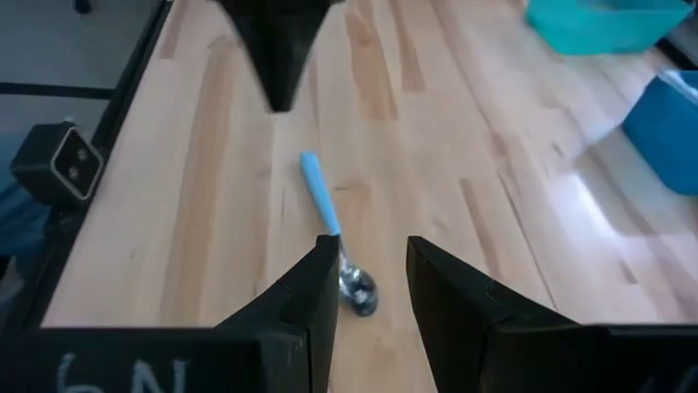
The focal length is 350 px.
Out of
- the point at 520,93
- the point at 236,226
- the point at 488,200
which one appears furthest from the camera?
the point at 520,93

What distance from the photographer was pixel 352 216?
30.4 centimetres

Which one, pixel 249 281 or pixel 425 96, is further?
pixel 425 96

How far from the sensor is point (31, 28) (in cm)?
175.8

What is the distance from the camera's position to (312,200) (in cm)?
30.9

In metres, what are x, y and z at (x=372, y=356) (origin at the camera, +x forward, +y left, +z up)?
(0.239, -0.017, -0.110)

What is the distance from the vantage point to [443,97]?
0.416 metres

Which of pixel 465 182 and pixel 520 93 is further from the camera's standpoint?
pixel 520 93

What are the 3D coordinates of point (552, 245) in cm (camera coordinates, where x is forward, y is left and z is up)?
(31.0, -18.1, -4.6)

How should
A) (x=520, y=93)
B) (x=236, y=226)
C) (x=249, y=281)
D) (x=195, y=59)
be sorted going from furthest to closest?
(x=520, y=93)
(x=195, y=59)
(x=236, y=226)
(x=249, y=281)

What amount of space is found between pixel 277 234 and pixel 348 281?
2.71 inches

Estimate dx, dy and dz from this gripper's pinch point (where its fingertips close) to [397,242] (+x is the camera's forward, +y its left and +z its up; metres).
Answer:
(0.184, -0.031, -0.023)

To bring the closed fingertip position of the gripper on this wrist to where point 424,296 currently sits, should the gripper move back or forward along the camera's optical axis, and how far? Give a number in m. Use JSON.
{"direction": "back", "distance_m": 0.021}

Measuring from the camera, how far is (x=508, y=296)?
6.8cm

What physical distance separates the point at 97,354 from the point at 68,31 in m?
2.392

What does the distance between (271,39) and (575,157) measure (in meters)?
0.347

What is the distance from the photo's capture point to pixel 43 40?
171.7 cm

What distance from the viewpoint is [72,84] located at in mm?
1560

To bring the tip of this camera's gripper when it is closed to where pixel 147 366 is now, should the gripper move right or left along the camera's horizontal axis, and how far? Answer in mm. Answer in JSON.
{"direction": "left", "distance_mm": 30}

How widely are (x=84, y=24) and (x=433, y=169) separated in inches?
88.67

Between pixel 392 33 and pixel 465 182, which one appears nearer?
pixel 465 182

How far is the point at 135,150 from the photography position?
318 millimetres

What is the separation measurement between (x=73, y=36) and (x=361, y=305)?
222.0cm

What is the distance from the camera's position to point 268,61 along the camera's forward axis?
7.94 inches

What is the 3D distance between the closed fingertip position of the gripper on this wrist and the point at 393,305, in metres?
0.167

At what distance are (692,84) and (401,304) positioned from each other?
0.423 metres

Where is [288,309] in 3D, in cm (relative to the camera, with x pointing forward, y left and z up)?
(6.3, 1.0, -2.1)
